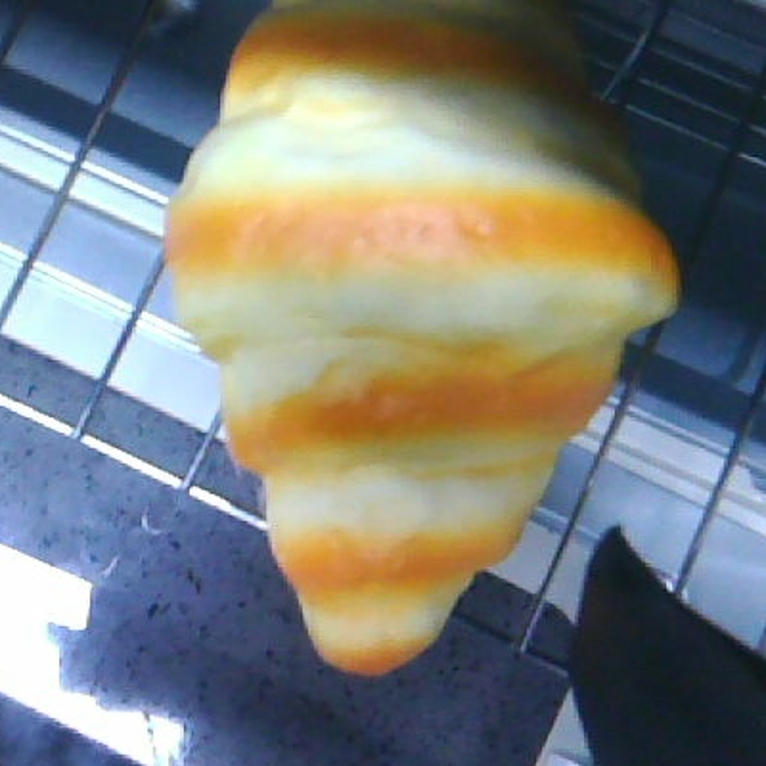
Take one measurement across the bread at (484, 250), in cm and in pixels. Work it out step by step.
True size ~ 7.1 cm
Opposite edges: (216, 359), (637, 189)
Apparent size = sqrt((637 - 216)**2 + (359 - 189)**2) = 454 px
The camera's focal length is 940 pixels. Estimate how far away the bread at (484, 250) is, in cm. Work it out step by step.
Distance from the camera = focal length * true size / apparent size = 940 * 7.1 / 454 = 14.7 cm
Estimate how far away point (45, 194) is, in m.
0.223
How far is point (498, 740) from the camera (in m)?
0.245
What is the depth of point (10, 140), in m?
0.225
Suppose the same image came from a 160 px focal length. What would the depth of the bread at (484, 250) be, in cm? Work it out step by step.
Distance from the camera = focal length * true size / apparent size = 160 * 7.1 / 454 = 2.5 cm
